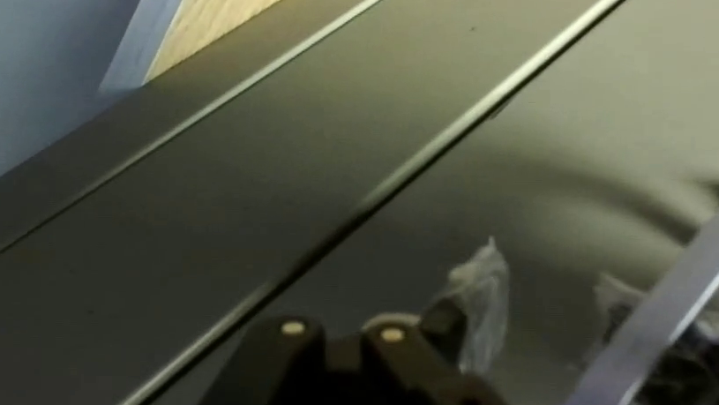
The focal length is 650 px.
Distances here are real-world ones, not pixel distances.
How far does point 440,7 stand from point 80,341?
0.616ft

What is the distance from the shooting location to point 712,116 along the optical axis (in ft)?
0.677

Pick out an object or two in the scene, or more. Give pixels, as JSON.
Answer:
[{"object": "handle bar", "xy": [669, 297]}]

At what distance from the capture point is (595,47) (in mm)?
241

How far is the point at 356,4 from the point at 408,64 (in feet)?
0.169

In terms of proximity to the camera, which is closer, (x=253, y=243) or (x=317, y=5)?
(x=253, y=243)

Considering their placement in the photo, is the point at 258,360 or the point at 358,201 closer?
the point at 258,360

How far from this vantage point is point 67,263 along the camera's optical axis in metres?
0.228

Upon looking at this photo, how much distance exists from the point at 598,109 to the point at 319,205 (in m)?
0.101

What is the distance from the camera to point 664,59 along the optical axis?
0.751 feet

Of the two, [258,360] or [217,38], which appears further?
[217,38]

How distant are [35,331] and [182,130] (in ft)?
0.303

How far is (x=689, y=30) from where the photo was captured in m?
0.236

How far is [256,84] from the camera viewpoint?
0.890 feet

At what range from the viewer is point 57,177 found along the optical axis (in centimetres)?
26.0

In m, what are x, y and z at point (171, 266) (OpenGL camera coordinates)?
(-0.061, -0.021, -0.216)

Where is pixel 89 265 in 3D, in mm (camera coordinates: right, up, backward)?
(-90, -21, -225)

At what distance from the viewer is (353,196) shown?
21.8 centimetres
